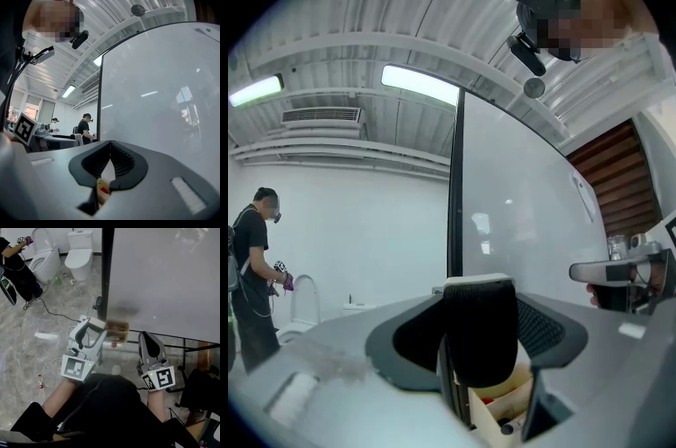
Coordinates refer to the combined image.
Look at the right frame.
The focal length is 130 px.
Prompt: Compare the depth of the surface at (425, 282) and the whiteboard at (519, 219); which is closer to the camera?
[a] the whiteboard at (519, 219)
[b] the surface at (425, 282)
Response: [a]

Prompt: Report the depth value at the surface at (381, 301).
[a] 1.50 meters
[b] 4.68 meters
[c] 0.85 meters
[d] 2.65 meters
Response: [a]

Prompt: The surface at (397, 176) vs the eraser at (482, 329): is the first one nearer the camera?
[a] No
[b] Yes
Response: [a]

Prompt: What distance is the surface at (516, 138) from the camera at?
[a] 0.35 meters
[b] 0.08 meters
[c] 0.16 meters
[d] 0.04 meters
Response: [a]

